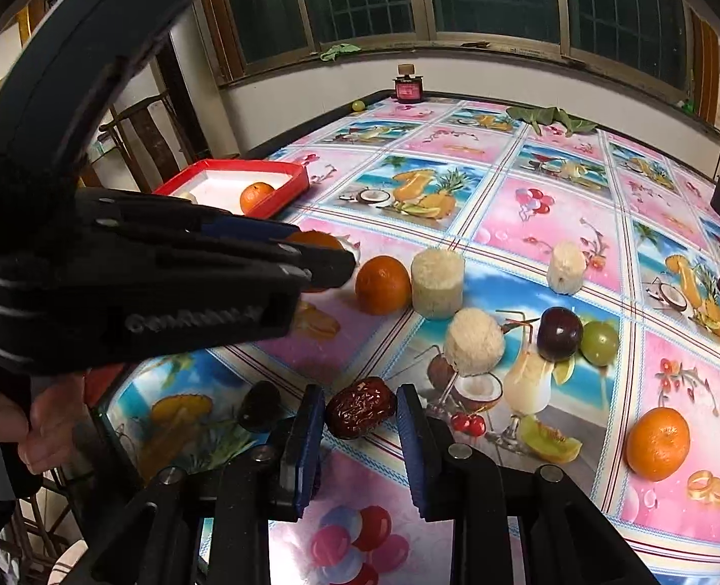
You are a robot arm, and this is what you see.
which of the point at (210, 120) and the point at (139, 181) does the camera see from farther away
The point at (210, 120)
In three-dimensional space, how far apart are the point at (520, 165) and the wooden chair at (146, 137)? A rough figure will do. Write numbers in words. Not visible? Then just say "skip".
One hundred seventy-six centimetres
